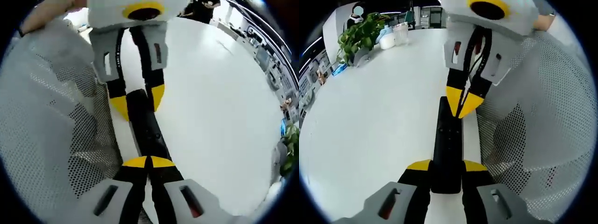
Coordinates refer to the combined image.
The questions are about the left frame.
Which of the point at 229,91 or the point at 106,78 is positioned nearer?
the point at 106,78

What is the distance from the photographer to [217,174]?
11.8 cm

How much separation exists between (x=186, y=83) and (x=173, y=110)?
0.241 ft

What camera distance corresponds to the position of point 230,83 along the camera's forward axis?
204 mm

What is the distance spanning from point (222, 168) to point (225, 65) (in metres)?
0.317

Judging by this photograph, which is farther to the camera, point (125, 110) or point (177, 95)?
point (177, 95)

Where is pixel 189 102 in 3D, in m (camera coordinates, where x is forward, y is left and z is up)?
(0.175, -0.077, 0.020)

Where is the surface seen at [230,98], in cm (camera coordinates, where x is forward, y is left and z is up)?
(18.2, -20.2, 3.4)

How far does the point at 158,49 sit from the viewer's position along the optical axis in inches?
3.84

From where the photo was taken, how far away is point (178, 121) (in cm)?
16.0

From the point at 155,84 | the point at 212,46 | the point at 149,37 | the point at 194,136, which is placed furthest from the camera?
the point at 212,46

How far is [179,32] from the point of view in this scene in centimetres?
31.8

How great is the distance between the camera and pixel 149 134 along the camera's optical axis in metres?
0.129

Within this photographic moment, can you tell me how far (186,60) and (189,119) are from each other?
0.544 feet

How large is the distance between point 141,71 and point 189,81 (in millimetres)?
108

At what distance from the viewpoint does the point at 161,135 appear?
13.0 centimetres

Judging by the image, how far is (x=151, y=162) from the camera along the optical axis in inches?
3.69
